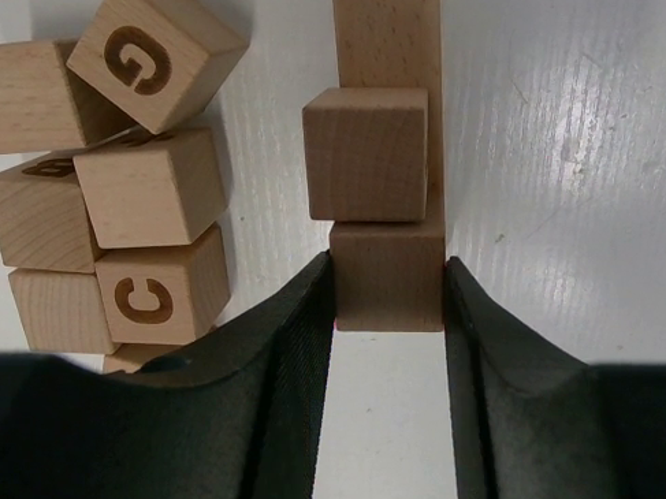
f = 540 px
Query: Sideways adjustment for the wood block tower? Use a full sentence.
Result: In the left-right direction, the wood block tower is displaced from the claw by 0.5 cm to the left.
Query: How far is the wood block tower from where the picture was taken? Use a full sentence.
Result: The camera's distance to the wood block tower comes out to 13.2 cm.
